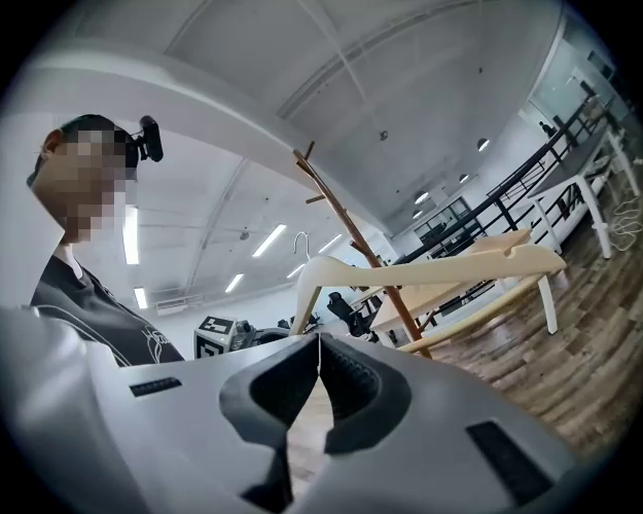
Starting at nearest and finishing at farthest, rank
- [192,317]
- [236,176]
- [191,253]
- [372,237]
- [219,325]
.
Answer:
1. [219,325]
2. [236,176]
3. [191,253]
4. [192,317]
5. [372,237]

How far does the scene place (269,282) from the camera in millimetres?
6635

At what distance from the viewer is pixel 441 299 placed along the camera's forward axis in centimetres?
74.2

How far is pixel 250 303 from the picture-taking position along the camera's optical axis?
5.677 meters

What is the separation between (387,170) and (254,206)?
3549mm

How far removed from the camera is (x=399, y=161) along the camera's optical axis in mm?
3631

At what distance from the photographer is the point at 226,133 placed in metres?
0.676

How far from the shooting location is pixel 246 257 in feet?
15.013

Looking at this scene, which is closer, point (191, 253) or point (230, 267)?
point (191, 253)

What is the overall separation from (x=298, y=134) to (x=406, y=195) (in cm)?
467.6

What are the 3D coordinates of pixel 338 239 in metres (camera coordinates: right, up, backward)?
(0.706, 0.727, -6.213)

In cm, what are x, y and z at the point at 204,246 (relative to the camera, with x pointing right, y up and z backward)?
(-257.0, 22.9, -293.5)

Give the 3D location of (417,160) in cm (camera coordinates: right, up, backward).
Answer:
(291.3, 292.0, -382.7)

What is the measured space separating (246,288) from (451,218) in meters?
9.358

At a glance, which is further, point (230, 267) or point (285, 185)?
point (230, 267)

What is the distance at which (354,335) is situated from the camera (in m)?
2.218

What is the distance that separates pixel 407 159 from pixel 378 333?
4.738 m

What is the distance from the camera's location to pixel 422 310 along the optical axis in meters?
0.805

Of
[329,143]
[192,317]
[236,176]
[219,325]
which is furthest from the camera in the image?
[192,317]

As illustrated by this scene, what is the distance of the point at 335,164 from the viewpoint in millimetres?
3014

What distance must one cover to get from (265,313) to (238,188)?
502.7 centimetres

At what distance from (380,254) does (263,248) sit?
166.01 inches

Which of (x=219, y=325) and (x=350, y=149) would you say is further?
(x=350, y=149)
